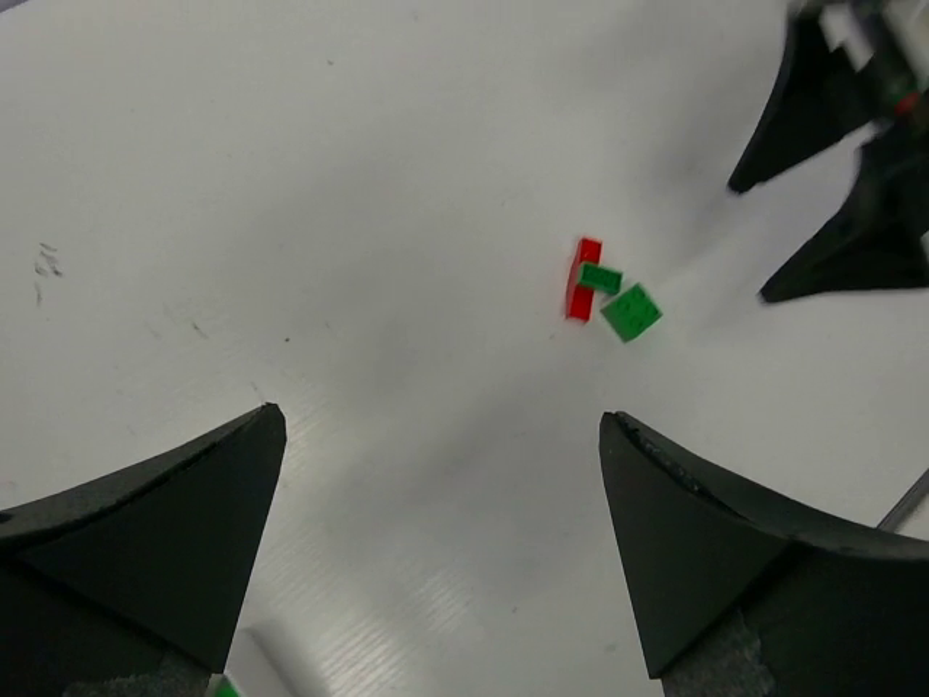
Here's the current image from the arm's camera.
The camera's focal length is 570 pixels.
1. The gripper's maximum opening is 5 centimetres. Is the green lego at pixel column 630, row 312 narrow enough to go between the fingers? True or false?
True
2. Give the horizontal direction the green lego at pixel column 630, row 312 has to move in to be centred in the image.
Left
